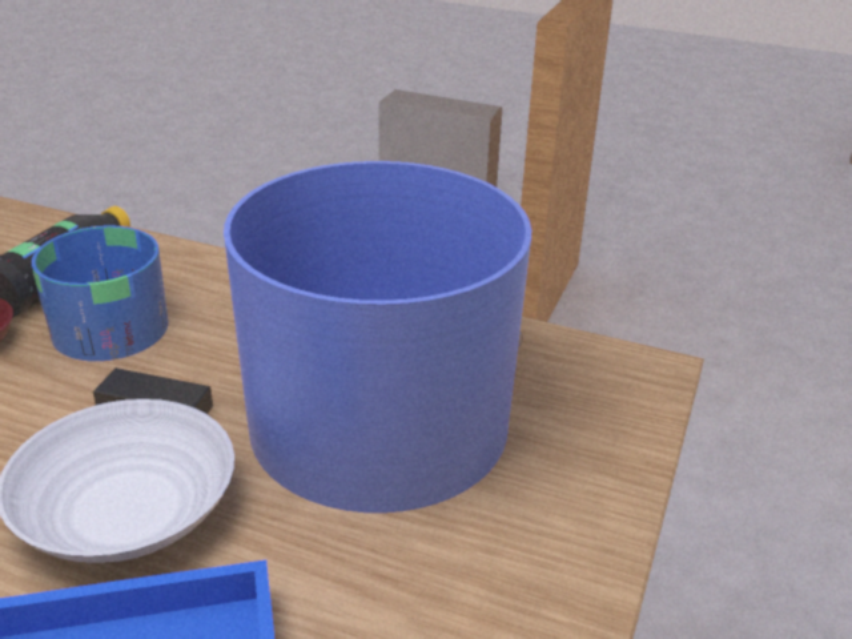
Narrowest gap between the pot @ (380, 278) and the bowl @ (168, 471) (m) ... 0.022
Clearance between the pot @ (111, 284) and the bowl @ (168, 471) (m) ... 0.115
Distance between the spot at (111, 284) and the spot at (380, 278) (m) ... 0.228
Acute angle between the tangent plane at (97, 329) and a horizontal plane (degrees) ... 89
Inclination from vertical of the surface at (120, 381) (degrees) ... 90
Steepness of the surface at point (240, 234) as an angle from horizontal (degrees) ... 89
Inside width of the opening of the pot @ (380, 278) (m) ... 0.211
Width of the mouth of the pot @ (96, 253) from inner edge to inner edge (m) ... 0.102
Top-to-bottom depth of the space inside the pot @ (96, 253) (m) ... 0.073
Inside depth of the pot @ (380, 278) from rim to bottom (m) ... 0.180
